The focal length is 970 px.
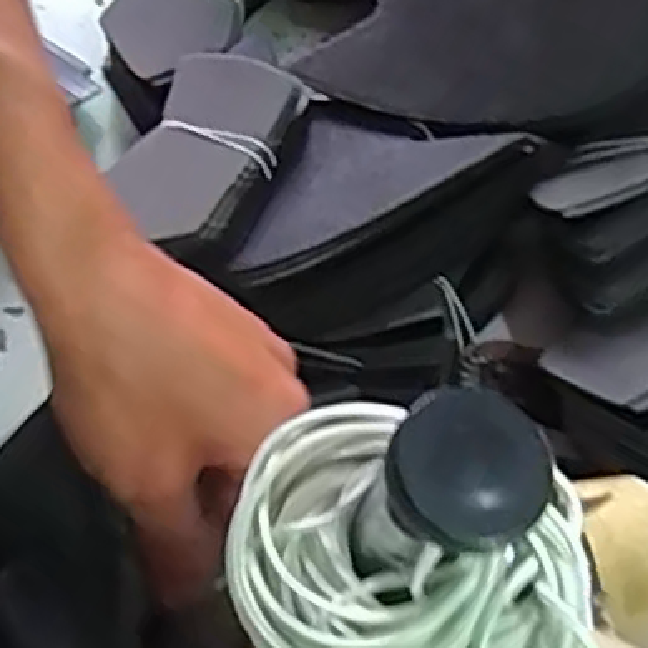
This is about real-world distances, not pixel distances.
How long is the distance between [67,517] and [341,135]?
273 millimetres

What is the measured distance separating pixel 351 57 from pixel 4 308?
0.234m

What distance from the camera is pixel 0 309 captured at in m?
0.519

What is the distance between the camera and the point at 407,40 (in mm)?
522

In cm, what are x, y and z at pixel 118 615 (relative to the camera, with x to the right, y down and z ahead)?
(-7.0, 10.0, 32.4)

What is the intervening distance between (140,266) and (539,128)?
10.49 inches

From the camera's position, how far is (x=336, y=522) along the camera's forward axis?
173mm

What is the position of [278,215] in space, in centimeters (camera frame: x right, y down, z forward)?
(-2.4, -5.5, 48.6)

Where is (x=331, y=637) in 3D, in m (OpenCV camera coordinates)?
(0.001, 0.052, 0.161)

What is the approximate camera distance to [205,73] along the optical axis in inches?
20.63

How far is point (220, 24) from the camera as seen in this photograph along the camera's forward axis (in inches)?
23.62

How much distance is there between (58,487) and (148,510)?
5.3 cm

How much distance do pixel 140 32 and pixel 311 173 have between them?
0.576ft

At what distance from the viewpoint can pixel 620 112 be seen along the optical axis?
49.7cm

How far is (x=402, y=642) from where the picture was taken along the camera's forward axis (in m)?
0.155

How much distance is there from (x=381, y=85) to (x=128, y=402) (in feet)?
0.972

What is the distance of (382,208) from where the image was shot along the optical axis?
47.7 centimetres

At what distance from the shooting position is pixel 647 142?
1.587 feet
